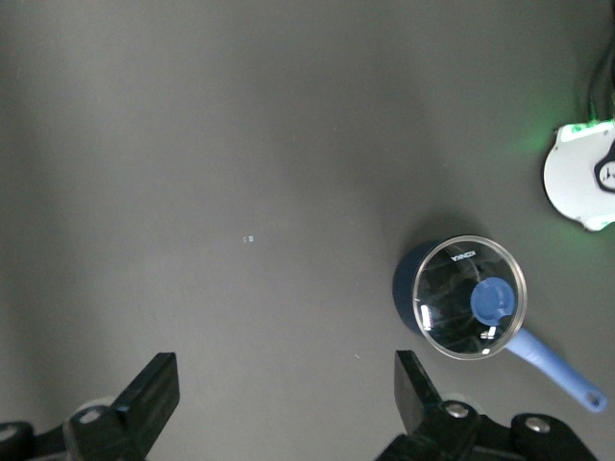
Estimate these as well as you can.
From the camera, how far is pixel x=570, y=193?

23.3 inches.

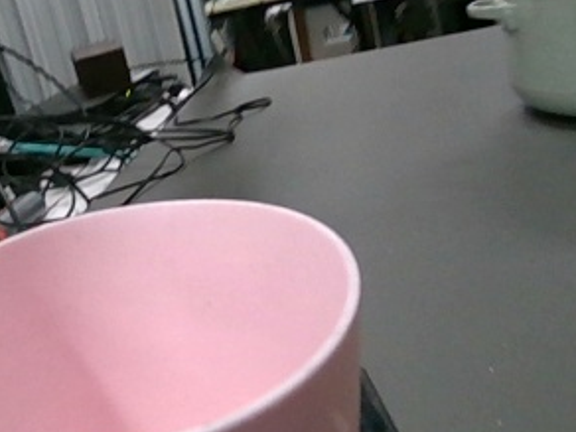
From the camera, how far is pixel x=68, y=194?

35.6 inches.

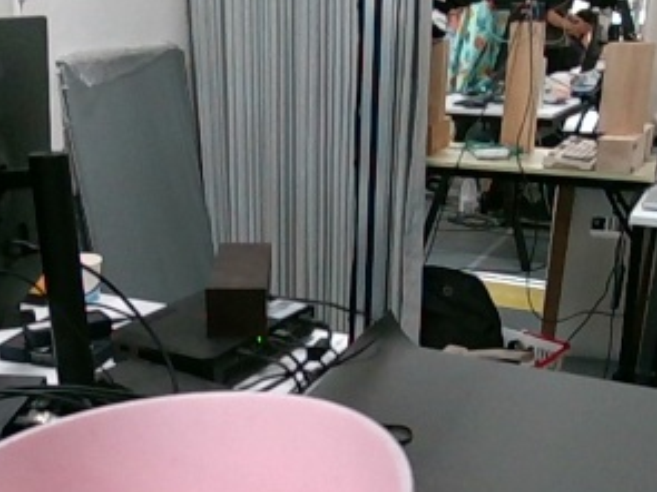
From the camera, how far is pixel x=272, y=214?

102.6 inches.

